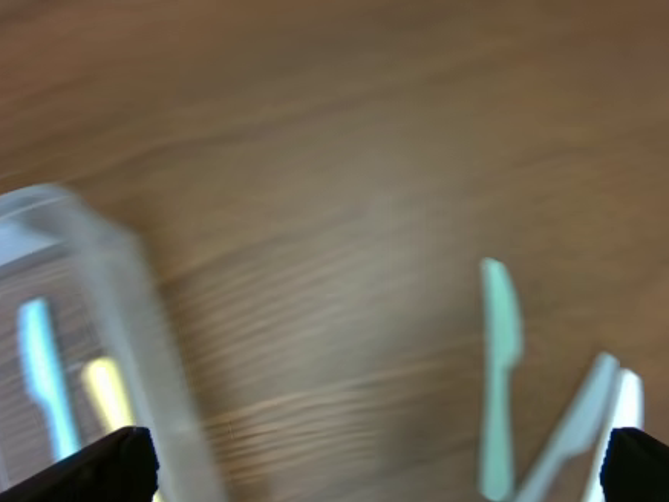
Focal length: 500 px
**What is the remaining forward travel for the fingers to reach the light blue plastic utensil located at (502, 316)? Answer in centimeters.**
Looks like 26 cm.

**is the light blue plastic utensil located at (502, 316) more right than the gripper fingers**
yes

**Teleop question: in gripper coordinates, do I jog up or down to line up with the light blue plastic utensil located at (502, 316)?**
It's down.

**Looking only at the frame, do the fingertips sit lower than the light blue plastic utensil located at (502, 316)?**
Yes.

